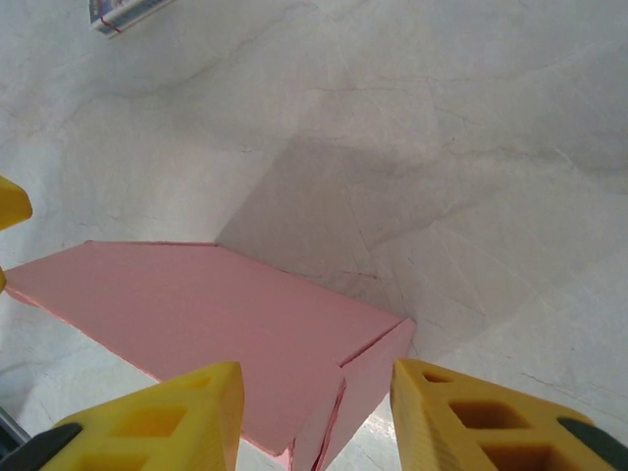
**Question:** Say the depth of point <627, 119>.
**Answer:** about 0.175 m

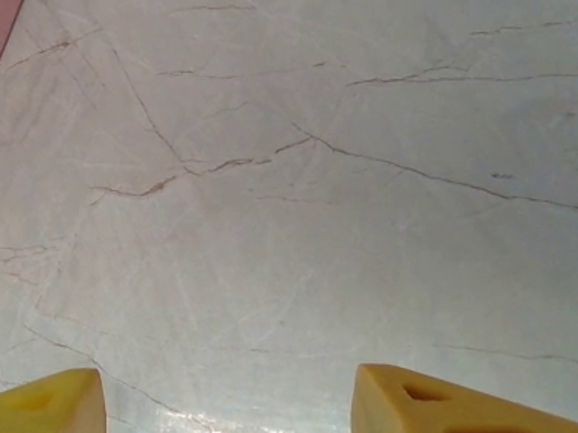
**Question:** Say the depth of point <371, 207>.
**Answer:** about 0.141 m

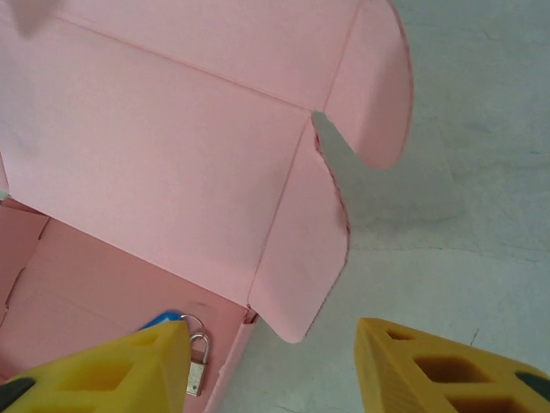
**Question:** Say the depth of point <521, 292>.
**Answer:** about 0.203 m

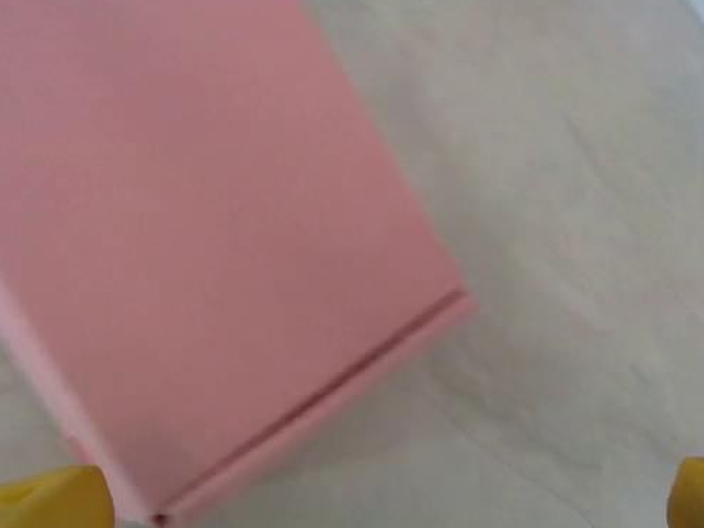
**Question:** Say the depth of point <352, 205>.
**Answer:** about 0.154 m

